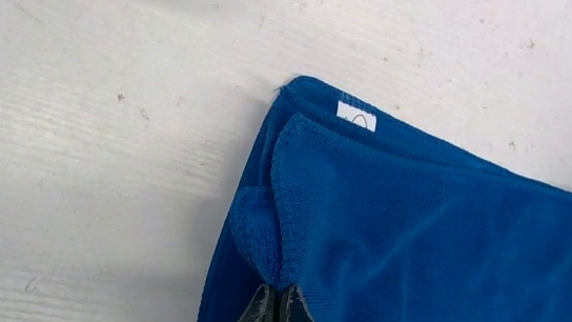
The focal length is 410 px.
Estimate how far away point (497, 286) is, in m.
0.254
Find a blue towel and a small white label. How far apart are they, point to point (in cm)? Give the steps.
Blue towel: at (442, 264), depth ≈ 23.9 cm
Small white label: at (363, 119), depth ≈ 22.5 cm
Difference across the image ≈ 9.4 cm
Depth difference = 23.9 − 22.5 = 1.4 cm
Total distance = √(difference across the image² + depth difference²) = √(9.4² + 1.4²) = 9.5 cm
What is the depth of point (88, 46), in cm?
18.1
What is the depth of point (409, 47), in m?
0.236
